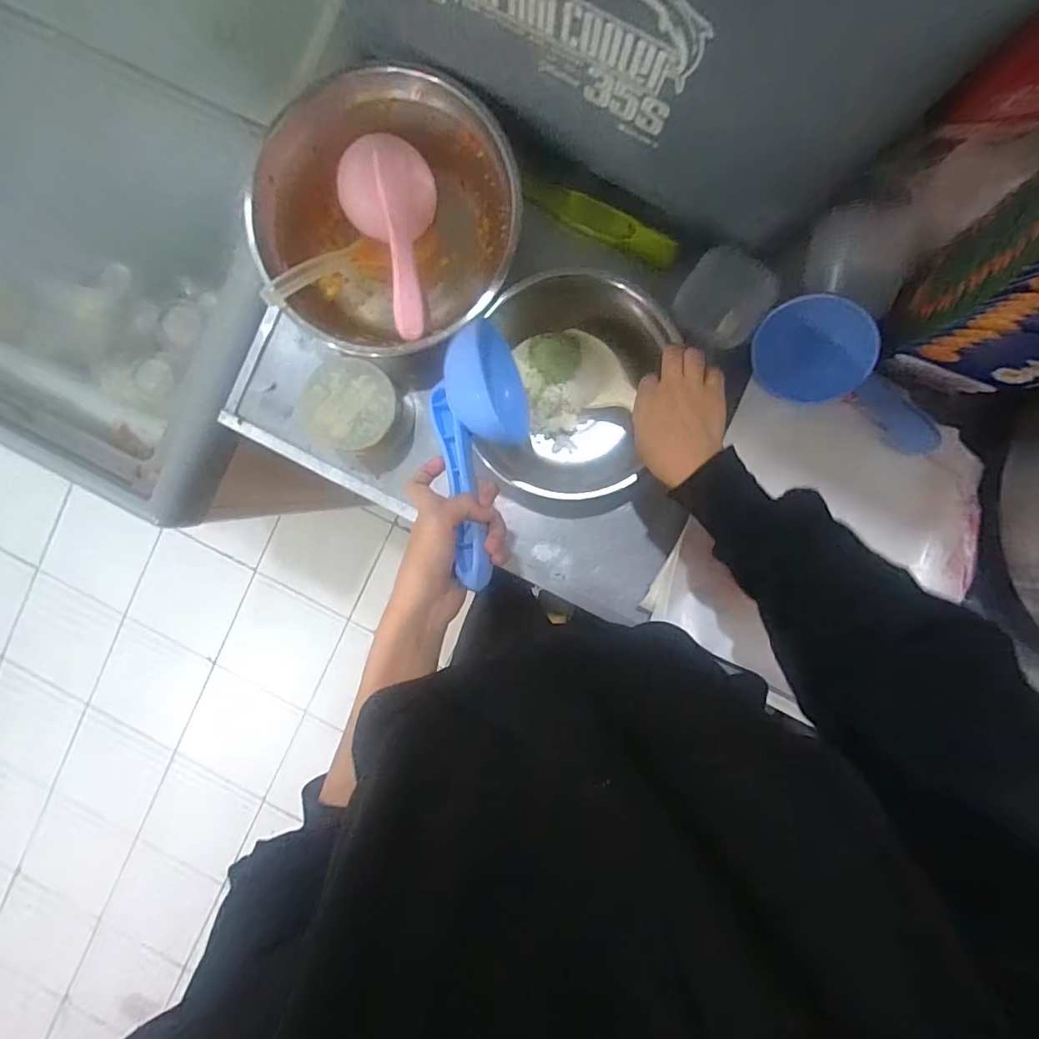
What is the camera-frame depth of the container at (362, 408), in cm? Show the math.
Edge pixels: (305, 384), (412, 442)
Physical size parallel to the image plane ≈ 12.4 cm
Size in pixels = √((412 - 305)² + (442 - 384)²) = 122 px
Focal length ≈ 500 px
Depth = focal length · physical size / size in pixels = 500 · 12.4 / 122 = 50.8 cm
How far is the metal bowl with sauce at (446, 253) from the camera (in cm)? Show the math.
Edge pixels: (382, 64), (382, 358)
Physical size parallel to the image plane ≈ 29.2 cm
Size in pixels = 358 - 64 = 294 px
Depth = focal length · physical size / size in pixels = 500 · 29.2 / 294 = 49.7 cm
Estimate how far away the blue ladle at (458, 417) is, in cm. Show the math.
Edge pixels: (453, 338), (489, 580)
Physical size parallel to the image plane ≈ 18.7 cm
Size in pixels = √((489 - 453)² + (580 - 338)²) = 245 px
Depth = focal length · physical size / size in pixels = 500 · 18.7 / 245 = 38.2 cm
